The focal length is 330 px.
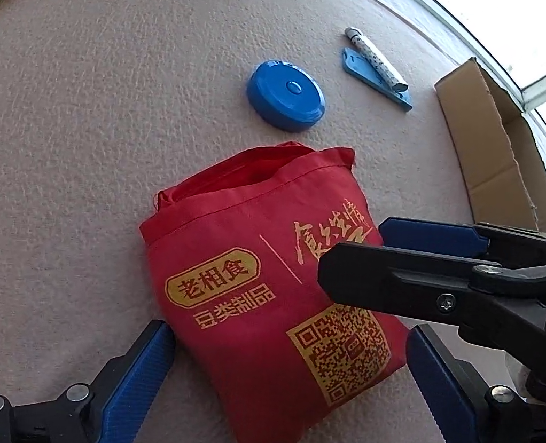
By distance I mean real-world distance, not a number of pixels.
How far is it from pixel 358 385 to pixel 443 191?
0.715ft

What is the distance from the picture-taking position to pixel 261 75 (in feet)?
0.587

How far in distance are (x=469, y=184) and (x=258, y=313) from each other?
28.0 cm

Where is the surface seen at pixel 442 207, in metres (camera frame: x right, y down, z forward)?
(0.143, -0.013, 0.252)

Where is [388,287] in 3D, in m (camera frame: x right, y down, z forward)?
(0.031, 0.018, 0.083)

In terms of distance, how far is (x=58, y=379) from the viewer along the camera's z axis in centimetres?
9.3

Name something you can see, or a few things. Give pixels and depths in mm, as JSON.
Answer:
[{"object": "red cloth bag", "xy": [267, 306], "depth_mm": 103}]

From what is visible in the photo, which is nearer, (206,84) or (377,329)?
(377,329)

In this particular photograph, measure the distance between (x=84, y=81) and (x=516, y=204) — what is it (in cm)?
32.9

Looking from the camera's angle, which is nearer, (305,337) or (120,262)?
(305,337)

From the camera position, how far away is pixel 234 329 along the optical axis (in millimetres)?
100

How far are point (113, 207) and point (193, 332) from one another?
64 millimetres

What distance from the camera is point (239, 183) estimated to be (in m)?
0.131

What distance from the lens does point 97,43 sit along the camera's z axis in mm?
147

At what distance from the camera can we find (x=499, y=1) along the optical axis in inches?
19.89

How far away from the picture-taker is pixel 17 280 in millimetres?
97

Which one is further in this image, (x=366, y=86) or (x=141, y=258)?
(x=366, y=86)

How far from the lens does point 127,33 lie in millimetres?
159
